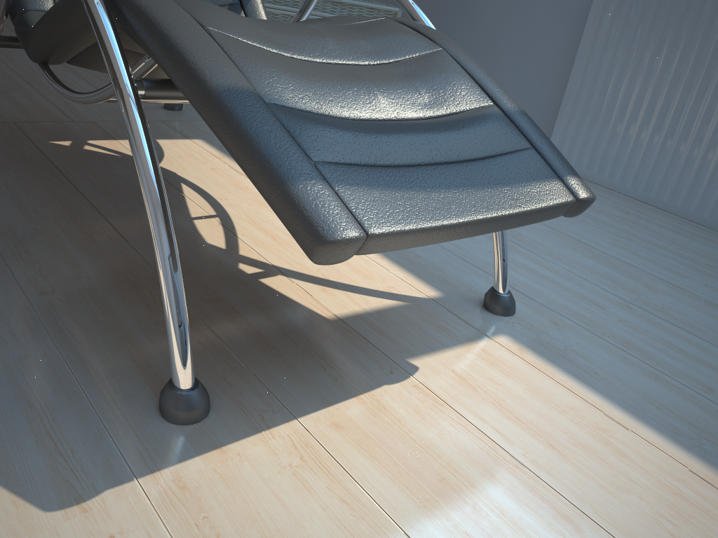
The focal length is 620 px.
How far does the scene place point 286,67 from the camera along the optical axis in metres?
0.97

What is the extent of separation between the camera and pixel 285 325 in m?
1.20

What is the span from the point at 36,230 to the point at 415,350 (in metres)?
0.88

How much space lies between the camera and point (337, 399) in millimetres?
1019

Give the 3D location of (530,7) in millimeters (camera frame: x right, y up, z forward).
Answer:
(781, 1193, 2831)

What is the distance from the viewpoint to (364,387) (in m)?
1.06

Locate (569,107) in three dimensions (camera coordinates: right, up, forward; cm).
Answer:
(89, 68, 263)

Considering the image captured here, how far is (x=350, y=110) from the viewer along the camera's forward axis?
3.29ft

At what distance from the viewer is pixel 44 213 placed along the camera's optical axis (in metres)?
1.46

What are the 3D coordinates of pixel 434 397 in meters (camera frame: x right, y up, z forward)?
(0.13, -0.22, 1.07)

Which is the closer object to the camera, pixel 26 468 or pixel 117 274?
pixel 26 468

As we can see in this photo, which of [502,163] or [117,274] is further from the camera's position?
[117,274]

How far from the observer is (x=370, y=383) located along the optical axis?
107 cm

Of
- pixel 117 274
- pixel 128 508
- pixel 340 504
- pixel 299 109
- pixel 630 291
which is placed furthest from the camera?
pixel 630 291

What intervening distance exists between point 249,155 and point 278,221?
0.87m

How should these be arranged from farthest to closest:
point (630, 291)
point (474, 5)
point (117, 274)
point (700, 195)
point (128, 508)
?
point (474, 5), point (700, 195), point (630, 291), point (117, 274), point (128, 508)

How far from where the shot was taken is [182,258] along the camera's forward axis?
1.37 meters

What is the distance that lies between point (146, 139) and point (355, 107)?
33 centimetres

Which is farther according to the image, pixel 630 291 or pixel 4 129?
pixel 4 129

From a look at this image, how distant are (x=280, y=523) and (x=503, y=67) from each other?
2681mm

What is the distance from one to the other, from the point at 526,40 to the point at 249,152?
2452 mm

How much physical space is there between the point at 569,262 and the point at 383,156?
1001 millimetres

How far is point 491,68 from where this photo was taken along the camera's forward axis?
3.05 m
